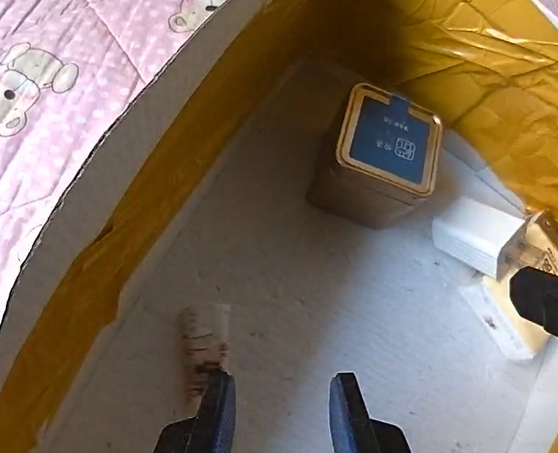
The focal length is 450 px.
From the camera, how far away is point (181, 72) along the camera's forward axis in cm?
11.3

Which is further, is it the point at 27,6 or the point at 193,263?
the point at 27,6

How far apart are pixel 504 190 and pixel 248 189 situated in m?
0.153

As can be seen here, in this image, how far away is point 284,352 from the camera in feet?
0.675

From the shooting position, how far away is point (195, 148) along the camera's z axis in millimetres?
167

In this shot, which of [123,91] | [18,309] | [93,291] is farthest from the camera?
[123,91]

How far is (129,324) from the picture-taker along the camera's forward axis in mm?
195

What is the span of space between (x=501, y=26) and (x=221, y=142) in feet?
0.442

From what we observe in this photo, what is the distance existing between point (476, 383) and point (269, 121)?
18.0 cm

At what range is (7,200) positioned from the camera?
0.659 ft

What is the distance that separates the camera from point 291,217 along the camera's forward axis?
0.226m

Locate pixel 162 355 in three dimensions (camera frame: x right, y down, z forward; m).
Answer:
(-0.053, 0.058, 0.194)

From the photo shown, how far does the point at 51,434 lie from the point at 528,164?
276 millimetres

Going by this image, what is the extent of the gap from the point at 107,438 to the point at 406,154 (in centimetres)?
18.4

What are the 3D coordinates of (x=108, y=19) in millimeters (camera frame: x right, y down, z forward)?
(-103, -128, 243)

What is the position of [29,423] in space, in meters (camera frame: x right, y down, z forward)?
(-0.090, 0.068, 0.133)

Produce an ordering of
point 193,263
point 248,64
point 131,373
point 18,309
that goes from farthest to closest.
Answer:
point 193,263 > point 131,373 > point 248,64 > point 18,309

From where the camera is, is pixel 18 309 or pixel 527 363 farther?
pixel 527 363

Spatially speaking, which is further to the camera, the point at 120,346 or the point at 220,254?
the point at 220,254

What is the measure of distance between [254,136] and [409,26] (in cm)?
9.6

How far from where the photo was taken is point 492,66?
0.187 metres

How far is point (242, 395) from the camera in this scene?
196 mm

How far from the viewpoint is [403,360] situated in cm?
21.6
